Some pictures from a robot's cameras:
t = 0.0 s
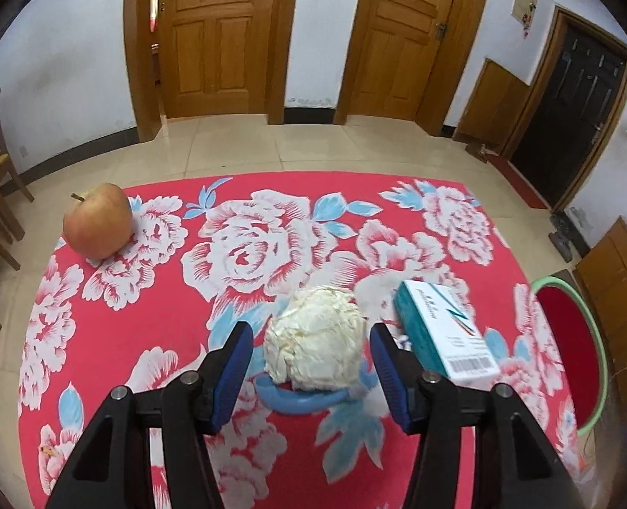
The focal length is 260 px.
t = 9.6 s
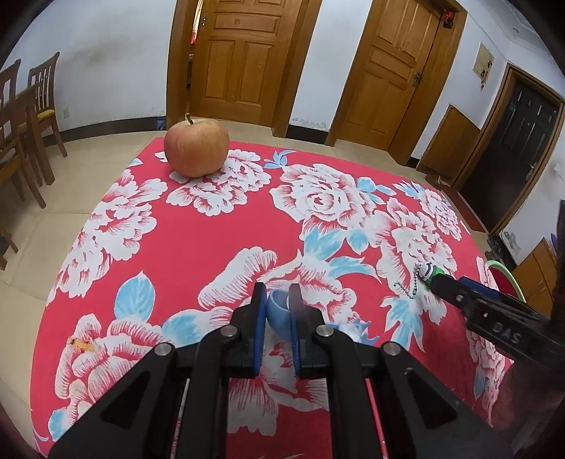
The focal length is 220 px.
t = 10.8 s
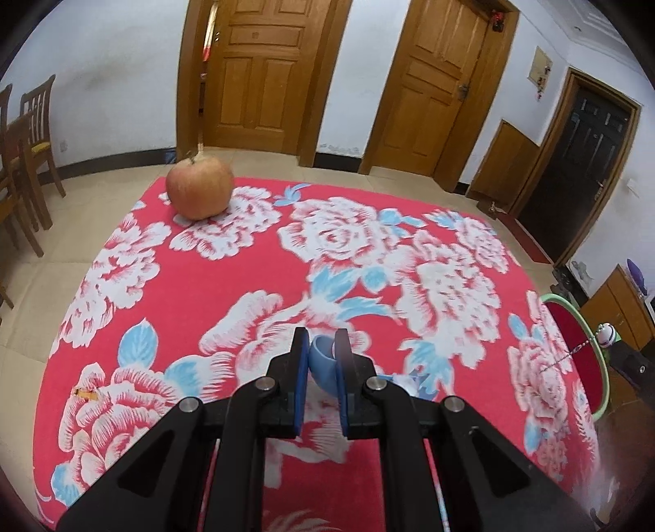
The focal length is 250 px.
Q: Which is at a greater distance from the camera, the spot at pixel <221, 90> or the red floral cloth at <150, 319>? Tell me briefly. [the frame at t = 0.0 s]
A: The spot at pixel <221, 90> is more distant.
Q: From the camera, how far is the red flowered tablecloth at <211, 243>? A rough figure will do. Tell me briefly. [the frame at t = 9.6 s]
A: It's roughly 17 centimetres from the lens.
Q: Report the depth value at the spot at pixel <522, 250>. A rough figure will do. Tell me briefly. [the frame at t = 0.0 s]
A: The spot at pixel <522, 250> sits about 113 centimetres away.
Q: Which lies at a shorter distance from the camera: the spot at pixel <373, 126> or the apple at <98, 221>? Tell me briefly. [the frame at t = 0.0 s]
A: The apple at <98, 221> is in front.
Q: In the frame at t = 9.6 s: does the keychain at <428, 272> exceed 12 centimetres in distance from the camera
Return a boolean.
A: true
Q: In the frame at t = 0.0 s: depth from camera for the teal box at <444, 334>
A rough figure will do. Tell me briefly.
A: 14 centimetres from the camera.
